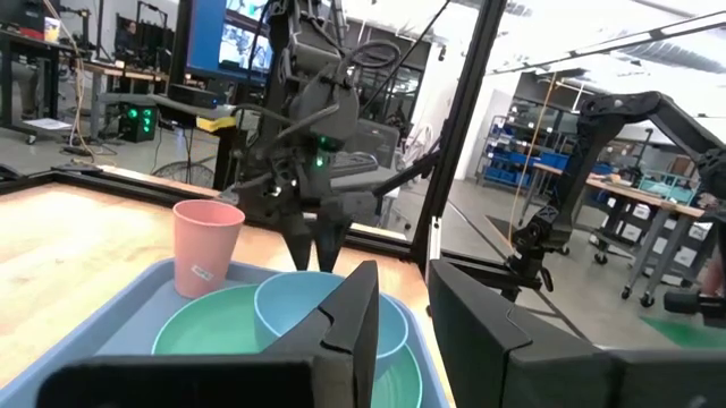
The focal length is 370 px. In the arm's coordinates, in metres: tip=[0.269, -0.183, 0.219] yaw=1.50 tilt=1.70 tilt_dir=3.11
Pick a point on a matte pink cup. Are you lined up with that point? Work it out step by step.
Matte pink cup: pixel (207, 246)
Where the gripper would land if lowered vertically: below the image
Offset right in the image ≈ -0.158 m
Offset up in the image ≈ 0.304 m
Image right, in the arm's axes = (cos(yaw), sin(yaw)) = (cos(1.50), sin(1.50)) = (0.071, 0.997)
Image up, in the arm's axes = (-sin(yaw), cos(yaw)) = (-0.997, 0.071)
Move = offset right × image right + offset up × image up = -0.158 × (0.071, 0.997) + 0.304 × (-0.997, 0.071) = (-0.314, -0.136) m
Target = tip + move = (0.269, -0.183) + (-0.314, -0.136) = (-0.045, -0.319) m
Distance to move = √((-0.314)² + (-0.136)²) = 0.342 m
Lined up (within 0.02 m)? 0.342 ≥ 0.02, so no
